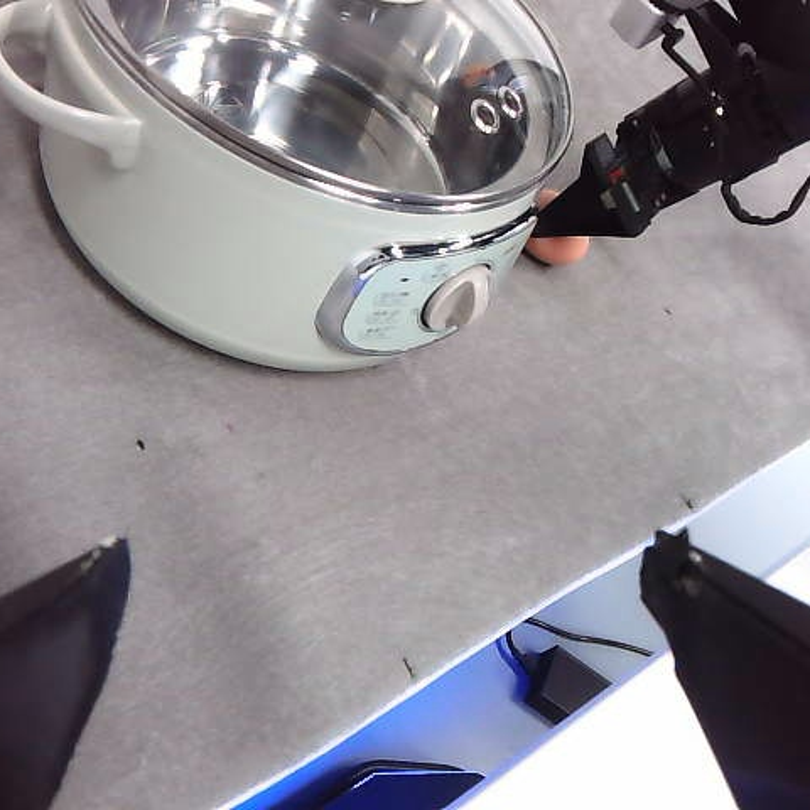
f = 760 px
Describe the knob's position with the gripper's fingertips as the reference point: three values x, y, z in cm, camera axes x right, y up, z backward.
(3.1, 7.4, -21.7)
Compute the position of the handle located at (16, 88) relative to the camera in cm. Axis convention: x right, y up, z backward.
(-13.3, 11.2, -27.3)
Determine the vector, in cm, from the camera's origin to the lid, with components along x right, y up, z backward.
(0.9, 17.9, -45.1)
